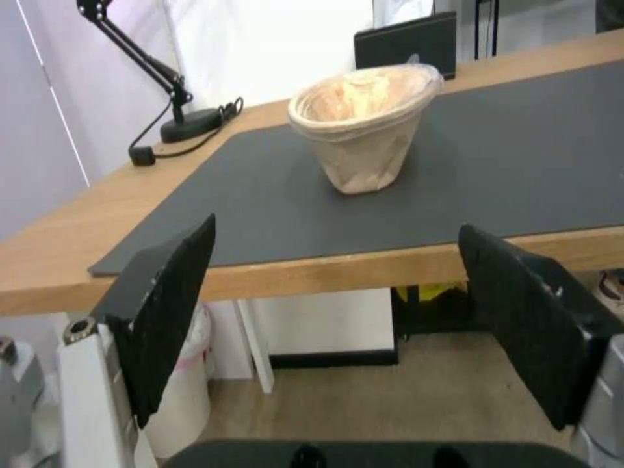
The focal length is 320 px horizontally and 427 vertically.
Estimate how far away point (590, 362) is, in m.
0.07
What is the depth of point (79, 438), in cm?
5.7
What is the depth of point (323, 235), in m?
0.27
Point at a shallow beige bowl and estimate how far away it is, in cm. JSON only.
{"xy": [351, 132], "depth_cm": 24.1}
